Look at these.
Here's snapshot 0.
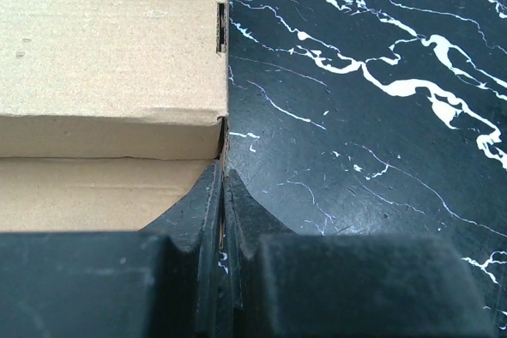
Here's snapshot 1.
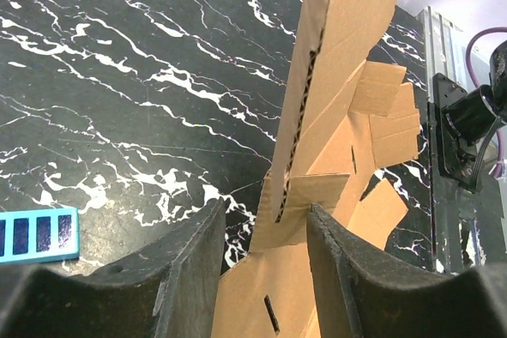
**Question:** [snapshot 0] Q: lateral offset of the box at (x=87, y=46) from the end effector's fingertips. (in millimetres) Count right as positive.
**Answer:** -59

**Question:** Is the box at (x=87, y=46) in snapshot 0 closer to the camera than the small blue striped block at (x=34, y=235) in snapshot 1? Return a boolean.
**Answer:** true

